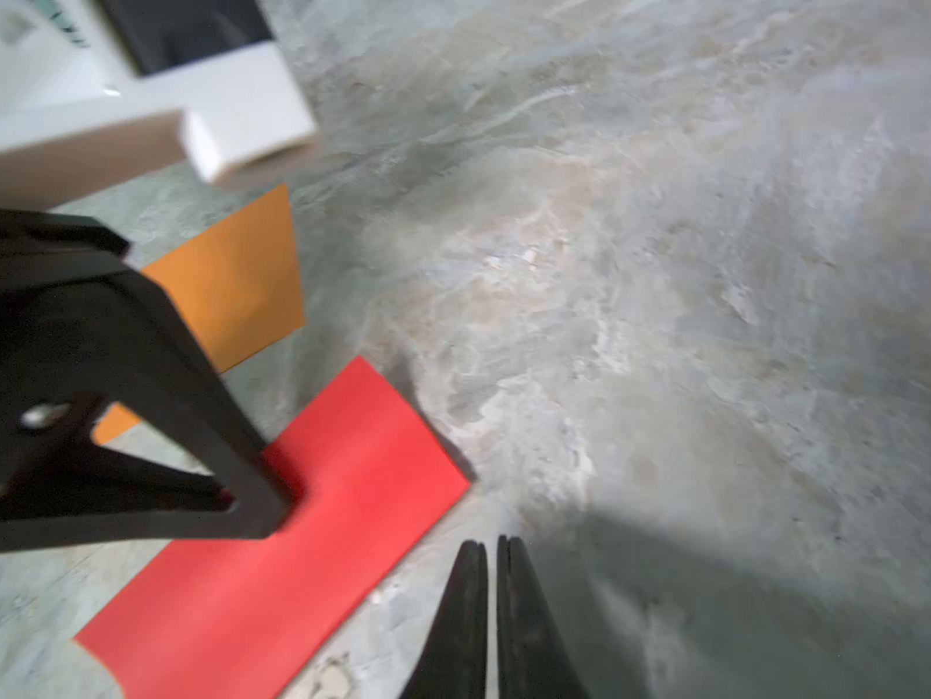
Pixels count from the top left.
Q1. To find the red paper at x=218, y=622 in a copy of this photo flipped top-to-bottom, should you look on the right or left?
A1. left

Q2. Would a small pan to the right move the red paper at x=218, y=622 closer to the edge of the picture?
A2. yes

